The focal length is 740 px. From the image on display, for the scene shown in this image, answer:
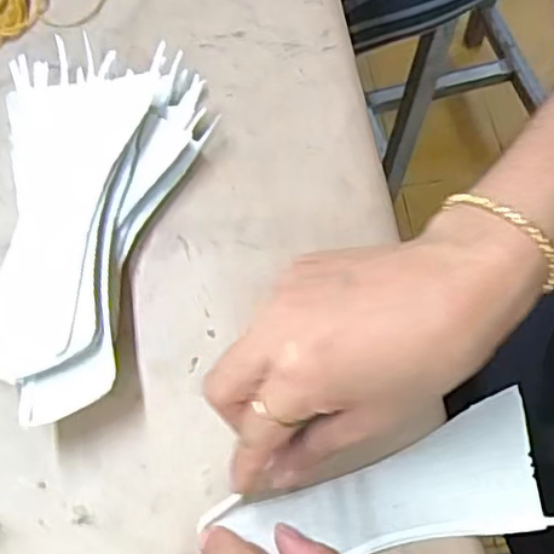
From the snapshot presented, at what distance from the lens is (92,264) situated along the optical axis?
0.347m

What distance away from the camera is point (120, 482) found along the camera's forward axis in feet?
1.092

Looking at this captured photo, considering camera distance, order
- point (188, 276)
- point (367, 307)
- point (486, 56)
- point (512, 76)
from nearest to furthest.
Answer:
point (367, 307), point (188, 276), point (512, 76), point (486, 56)

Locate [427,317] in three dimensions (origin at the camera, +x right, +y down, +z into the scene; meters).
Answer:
(0.055, 0.015, 0.268)

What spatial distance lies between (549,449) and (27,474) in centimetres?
26.9

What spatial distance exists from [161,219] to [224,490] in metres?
0.141

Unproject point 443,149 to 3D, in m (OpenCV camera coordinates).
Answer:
(0.311, -0.239, 1.370)

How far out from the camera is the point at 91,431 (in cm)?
34.2

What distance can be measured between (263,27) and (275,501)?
10.90 inches

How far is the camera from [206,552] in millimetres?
306

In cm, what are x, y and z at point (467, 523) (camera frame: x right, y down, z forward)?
(8.4, 10.8, 32.3)

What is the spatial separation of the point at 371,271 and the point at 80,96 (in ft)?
0.657

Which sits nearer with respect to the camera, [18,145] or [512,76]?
[18,145]

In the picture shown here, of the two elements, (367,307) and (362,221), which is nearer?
(367,307)

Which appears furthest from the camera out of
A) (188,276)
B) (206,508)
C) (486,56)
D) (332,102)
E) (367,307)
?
(486,56)

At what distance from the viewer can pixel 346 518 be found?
322 millimetres

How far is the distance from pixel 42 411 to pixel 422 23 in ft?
1.963

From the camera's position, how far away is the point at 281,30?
0.442 metres

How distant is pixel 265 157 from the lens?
1.327 ft

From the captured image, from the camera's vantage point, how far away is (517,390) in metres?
0.349

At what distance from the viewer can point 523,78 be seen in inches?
50.05

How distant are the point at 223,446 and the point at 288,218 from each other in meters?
0.123
